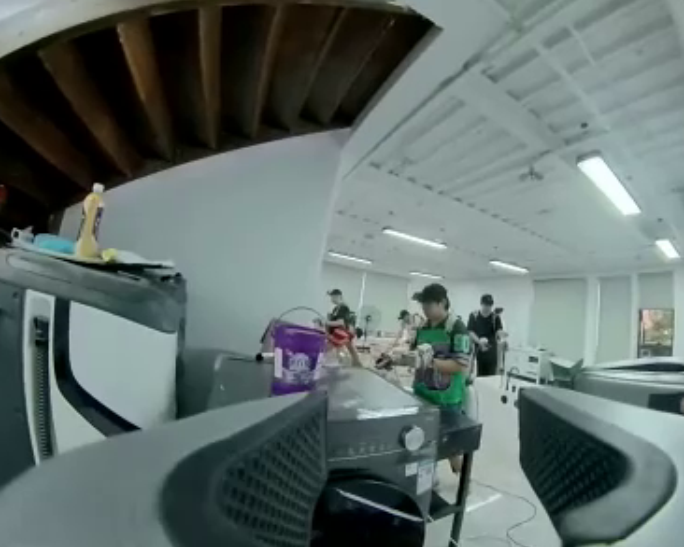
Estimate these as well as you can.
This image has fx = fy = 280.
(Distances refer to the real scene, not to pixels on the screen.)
1. Please determine how far apart the point at (673, 226) and the point at (402, 19) are. Tell me briefly.
I get 4.07 meters.
2. Report the depth value at the point at (673, 226). Tell me briefly.
Close to 1.99 meters.
3. Which of the two, the point at (623, 202) or the point at (385, 168), is further from the camera? Tell me briefly.
Probably the point at (385, 168).
4. Tell me how far into the scene the point at (402, 19) sits, measured from the camera. Tell me briefly.
About 1.09 meters.
5. Quick one: depth of the point at (335, 55)? Tell me briefly.
Looks like 1.31 meters.
6. For the log: distance between the point at (335, 55) and the point at (496, 411)? Tell me briefly.
Close to 3.83 meters.
7. Is the gap between the camera and the point at (342, 469) smaller than 0.4 meters?
No
